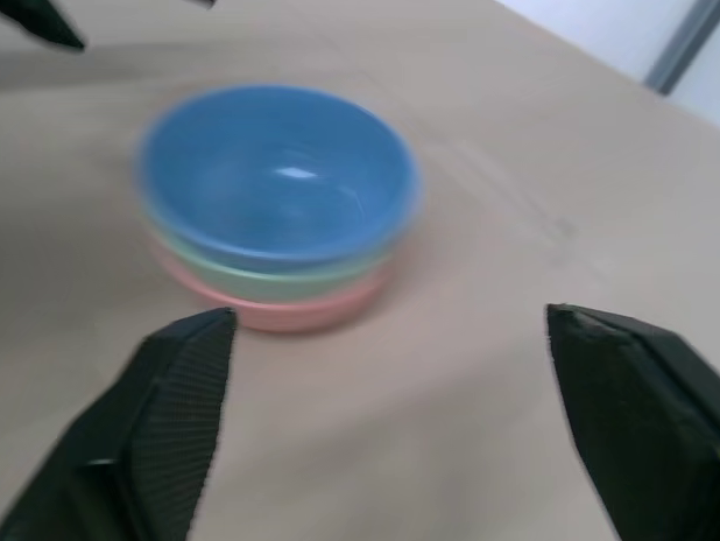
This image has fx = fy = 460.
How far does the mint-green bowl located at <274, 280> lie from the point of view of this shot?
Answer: approximately 0.209 meters
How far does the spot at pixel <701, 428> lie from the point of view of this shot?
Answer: approximately 0.059 meters
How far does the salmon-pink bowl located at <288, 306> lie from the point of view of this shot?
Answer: approximately 0.224 meters
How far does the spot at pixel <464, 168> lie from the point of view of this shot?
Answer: approximately 0.403 meters
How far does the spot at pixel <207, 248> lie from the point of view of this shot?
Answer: approximately 0.201 meters
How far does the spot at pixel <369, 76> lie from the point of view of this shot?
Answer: approximately 0.482 meters
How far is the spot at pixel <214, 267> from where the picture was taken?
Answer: approximately 0.208 meters
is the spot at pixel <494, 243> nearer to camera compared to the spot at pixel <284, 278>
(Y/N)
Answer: N
